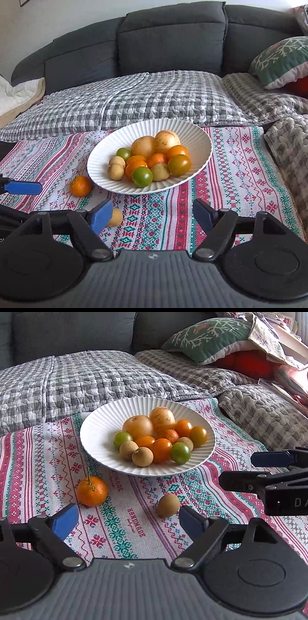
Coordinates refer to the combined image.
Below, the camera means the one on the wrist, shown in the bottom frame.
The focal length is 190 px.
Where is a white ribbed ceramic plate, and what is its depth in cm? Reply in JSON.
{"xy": [99, 427], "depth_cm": 31.3}
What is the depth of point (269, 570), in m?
0.044
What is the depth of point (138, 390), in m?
0.404
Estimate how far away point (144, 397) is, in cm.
36.6
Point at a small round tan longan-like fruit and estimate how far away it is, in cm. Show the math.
Location: (168, 505)
Edges: (157, 514), (178, 498)
Size in pixels = √((178 − 157)² + (514 − 498)²) = 26 px
Real size ≈ 3.0 cm
Depth = focal length × real size ÷ size in pixels = 190 × 3.0 ÷ 26 = 21.9 cm
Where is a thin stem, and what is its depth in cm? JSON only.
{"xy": [89, 481], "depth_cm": 22.1}
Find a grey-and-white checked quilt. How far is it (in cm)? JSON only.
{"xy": [58, 383], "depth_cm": 39.0}
